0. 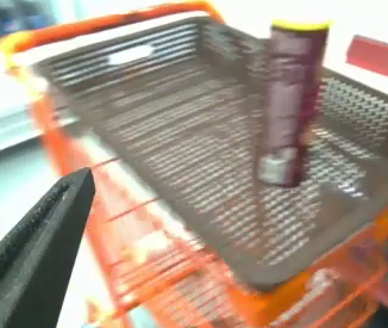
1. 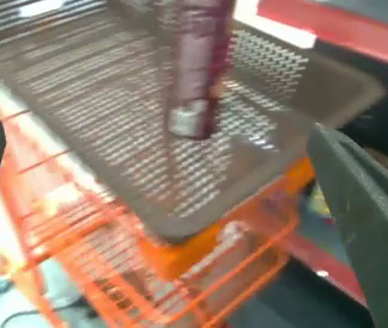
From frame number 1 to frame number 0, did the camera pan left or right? left
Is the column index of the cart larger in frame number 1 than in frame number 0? no
